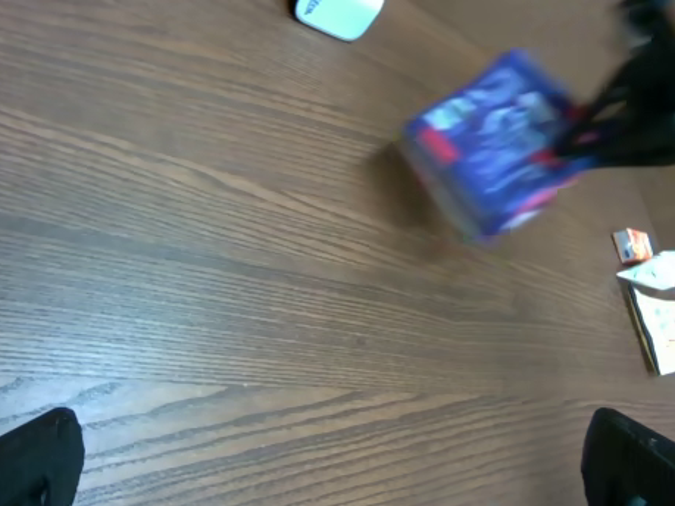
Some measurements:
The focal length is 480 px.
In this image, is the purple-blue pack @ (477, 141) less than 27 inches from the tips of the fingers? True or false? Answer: True
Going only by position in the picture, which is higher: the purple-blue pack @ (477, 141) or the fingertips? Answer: The purple-blue pack @ (477, 141)
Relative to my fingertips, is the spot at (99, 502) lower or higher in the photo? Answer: Lower
